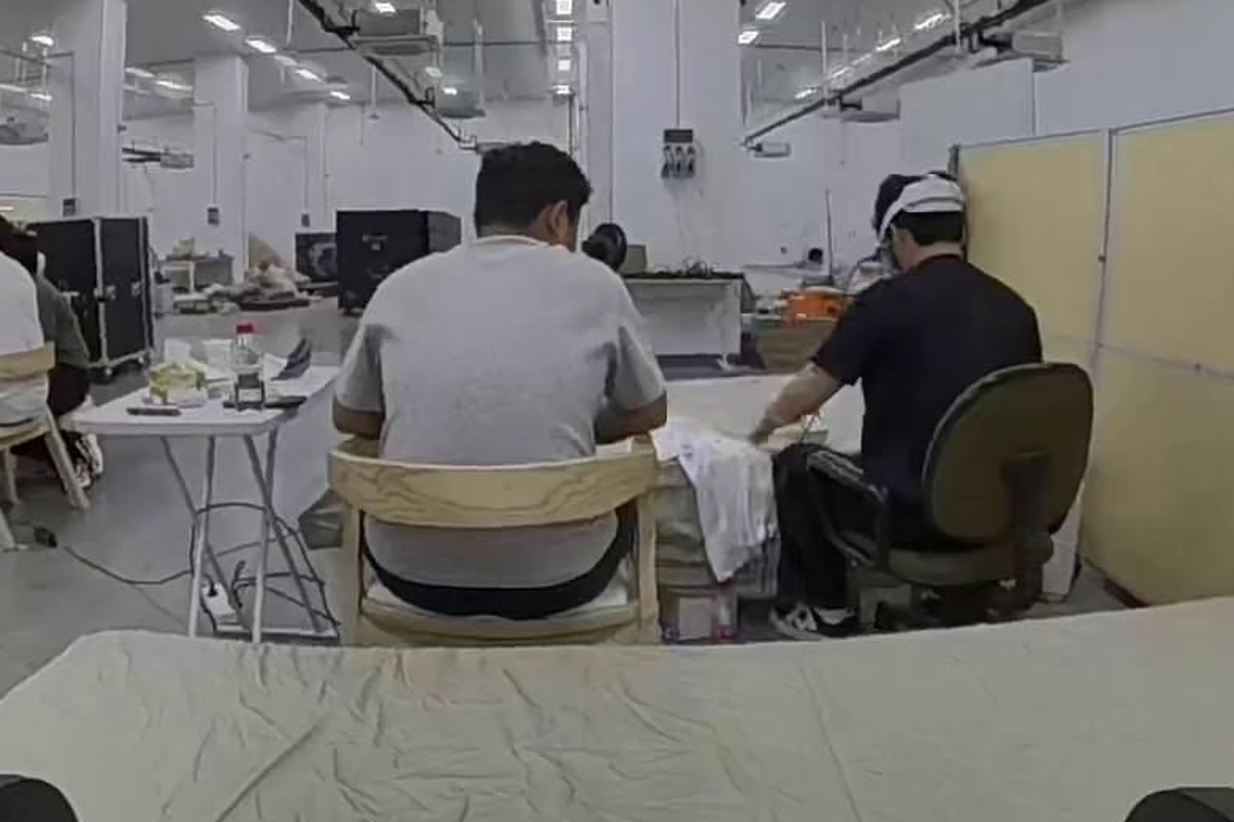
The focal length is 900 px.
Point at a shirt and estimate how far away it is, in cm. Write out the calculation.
Pixel: (936, 327)
Edges: (863, 423), (992, 277)
Size in the image = √((992 − 863)² + (423 − 277)²) = 195 px
Physical size ≈ 41.6 cm
Depth = focal length × physical size / size in the image = 900 × 41.6 / 195 = 192.0 cm
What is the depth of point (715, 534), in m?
2.21
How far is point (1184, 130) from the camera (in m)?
2.08
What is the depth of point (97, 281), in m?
5.96
